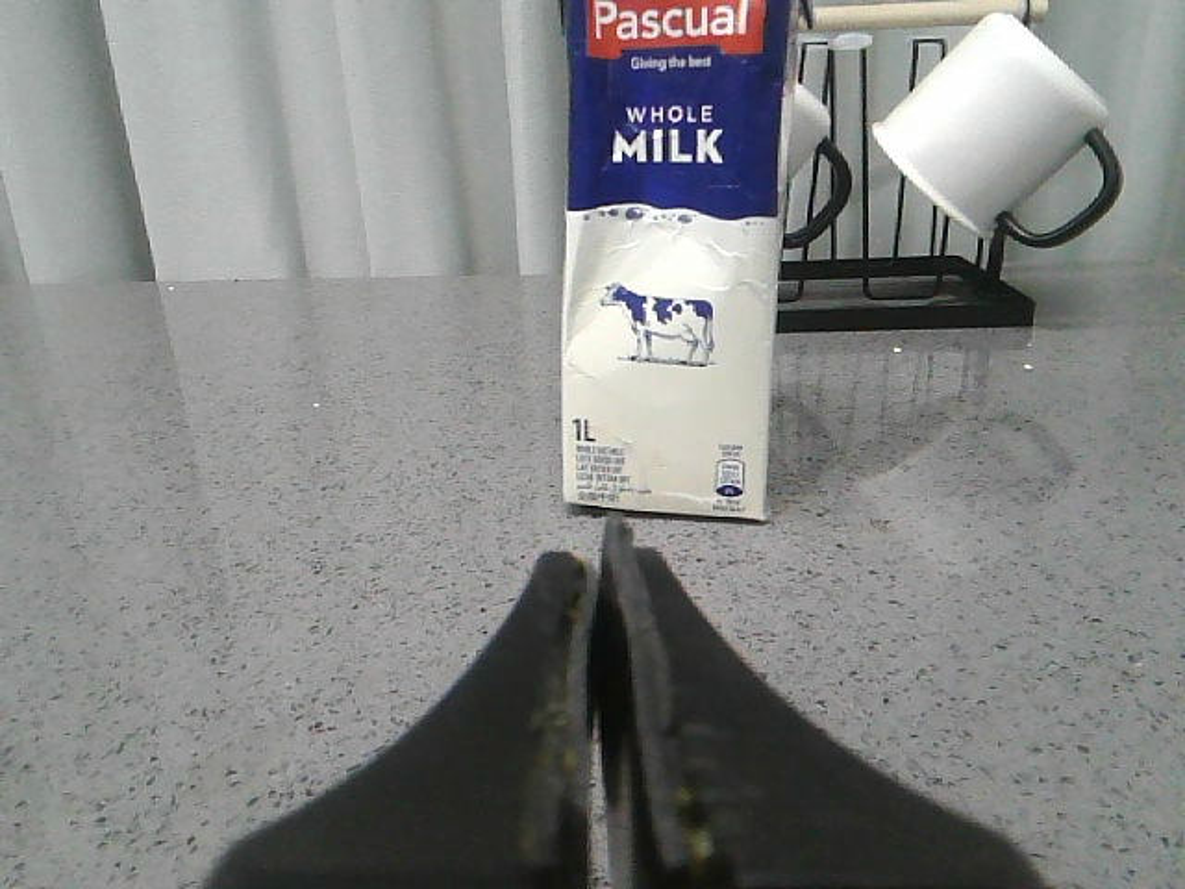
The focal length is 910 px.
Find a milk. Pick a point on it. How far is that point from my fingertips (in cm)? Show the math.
Where the fingertips would meet: pixel (590, 667), depth ≈ 11.6 cm
Milk: pixel (676, 158), depth ≈ 28.8 cm
Ahead = object depth - fingertip depth = 28.8 - 11.6 = 17.2 cm
Right of the fingertips ≈ 2.7 cm
Down from the fingertips ≈ -11.2 cm
Distance = √(ahead² + right² + down²) = √(17.2² + 2.7² + (-11.2)²) = 20.7 cm
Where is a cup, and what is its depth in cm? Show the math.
Position in the image: (1002, 112)
Edges: (935, 69), (1091, 225)
Span in pixels = √((1091 - 935)² + (225 - 69)²) = 221 px
Physical span ≈ 11.5 cm
Distance = focal length × physical span / span in pixels = 910 × 11.5 / 221 = 47.4 cm
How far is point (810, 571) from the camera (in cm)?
30.1
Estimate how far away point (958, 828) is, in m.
0.06
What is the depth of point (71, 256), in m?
0.72
